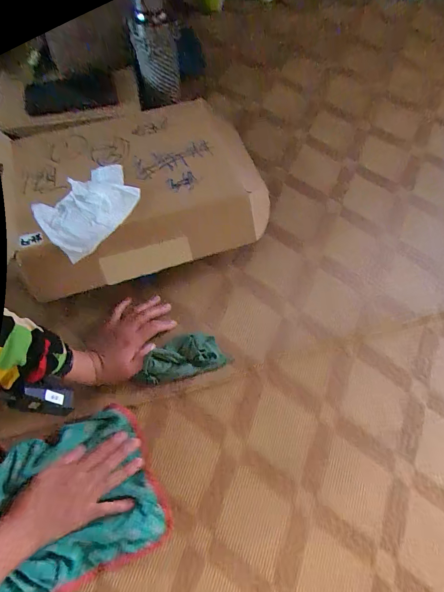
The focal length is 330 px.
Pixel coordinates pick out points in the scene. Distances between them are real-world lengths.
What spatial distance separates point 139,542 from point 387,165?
31.64 inches

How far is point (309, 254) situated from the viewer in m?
0.613

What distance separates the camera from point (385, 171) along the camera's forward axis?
713 mm

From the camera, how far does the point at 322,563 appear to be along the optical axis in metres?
0.438

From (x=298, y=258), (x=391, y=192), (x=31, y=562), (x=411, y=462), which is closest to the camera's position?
(x=31, y=562)

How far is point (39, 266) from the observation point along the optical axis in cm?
50.2

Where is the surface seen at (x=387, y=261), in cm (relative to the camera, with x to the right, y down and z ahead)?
(30.2, -6.3, 61.0)

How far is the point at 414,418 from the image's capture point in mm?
506

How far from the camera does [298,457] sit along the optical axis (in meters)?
0.484

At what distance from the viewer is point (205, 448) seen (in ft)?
1.607

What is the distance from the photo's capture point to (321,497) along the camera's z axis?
466 mm

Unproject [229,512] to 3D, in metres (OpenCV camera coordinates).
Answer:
(0.010, 0.298, 0.460)

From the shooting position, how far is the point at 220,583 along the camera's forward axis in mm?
428

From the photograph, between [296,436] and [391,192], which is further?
[391,192]

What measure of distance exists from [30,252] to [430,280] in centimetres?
65.4

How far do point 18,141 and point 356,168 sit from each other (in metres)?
0.682

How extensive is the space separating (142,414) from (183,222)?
0.296 metres

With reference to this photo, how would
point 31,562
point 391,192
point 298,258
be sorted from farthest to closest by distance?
point 391,192
point 298,258
point 31,562

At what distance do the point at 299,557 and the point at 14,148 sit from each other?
0.810 metres

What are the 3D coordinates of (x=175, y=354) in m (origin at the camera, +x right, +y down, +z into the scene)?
(-0.073, 0.090, 0.519)

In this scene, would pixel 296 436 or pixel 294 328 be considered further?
pixel 294 328

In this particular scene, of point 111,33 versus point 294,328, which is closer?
point 294,328

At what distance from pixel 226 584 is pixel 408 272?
55.1 centimetres
